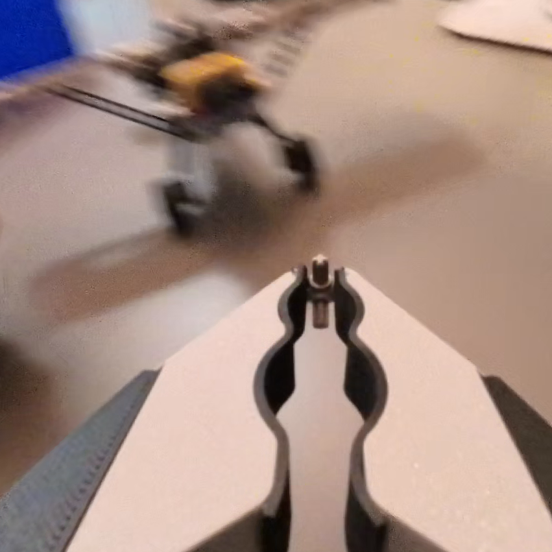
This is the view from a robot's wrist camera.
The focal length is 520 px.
Input: What depth does the camera see the surface at (349,38) at? (in cm) No need to be exact.
Output: Depth: 51 cm.
Input: What is the true 3D distance from the surface at (399,229) to the surface at (48,208)? (in cm) No need to be exact.
Output: roughly 25 cm
Input: Need depth of the surface at (399,229) from the camera. (in cm) No need to be exact.
Output: The camera is 31 cm from the surface at (399,229).
Input: Check the photo: how much farther is the surface at (21,45) than the surface at (192,227)? (in cm) No need to be exact.
Output: Close to 18 cm.
Input: What's the range from the camera to the surface at (48,208)? (in cm) No need to be exact.
Output: Estimated at 40 cm.
Input: Camera distance of the surface at (236,86)? (in cm) No need to be exact.
Output: The depth is 29 cm.
